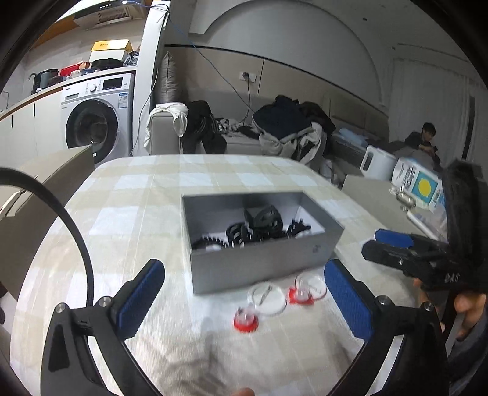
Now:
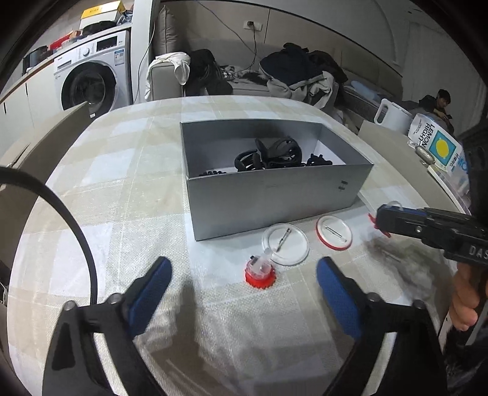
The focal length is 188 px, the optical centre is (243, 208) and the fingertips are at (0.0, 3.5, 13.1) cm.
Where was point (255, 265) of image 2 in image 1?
[241, 315]
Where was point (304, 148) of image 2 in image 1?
[286, 215]
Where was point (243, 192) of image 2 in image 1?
[232, 261]
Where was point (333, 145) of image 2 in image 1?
[312, 210]
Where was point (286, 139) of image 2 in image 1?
[270, 210]
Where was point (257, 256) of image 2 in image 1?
[243, 308]
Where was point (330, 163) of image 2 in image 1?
[308, 227]
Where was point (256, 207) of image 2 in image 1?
[243, 271]
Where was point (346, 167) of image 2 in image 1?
[317, 236]
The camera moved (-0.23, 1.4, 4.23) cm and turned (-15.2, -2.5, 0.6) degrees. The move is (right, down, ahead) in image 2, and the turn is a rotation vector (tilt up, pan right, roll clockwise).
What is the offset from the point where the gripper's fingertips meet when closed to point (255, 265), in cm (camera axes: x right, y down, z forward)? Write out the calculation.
Match in image 1: (241, 315)
Lens distortion: too large to triangulate
Depth ≈ 12.9 cm
Right of the camera ≈ 0.9 cm
Down from the camera ≈ 4.1 cm
Offset = (right, down, depth) - fingertips = (0.9, 4.1, 12.9) - (0.0, 3.5, 13.1) = (0.9, 0.6, -0.2) cm
If I closed now, would that point be between the fingertips? yes
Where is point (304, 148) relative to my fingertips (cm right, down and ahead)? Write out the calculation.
Match in image 1: (286, 215)
Lens distortion: too large to triangulate
Depth ≈ 23.9 cm
Right of the camera ≈ 8.4 cm
Down from the camera ≈ -8.2 cm
Offset = (right, down, depth) - fingertips = (8.4, -8.2, 23.9) - (0.0, 3.5, 13.1) = (8.4, -11.7, 10.8) cm
If I closed now, would that point be between the fingertips? no
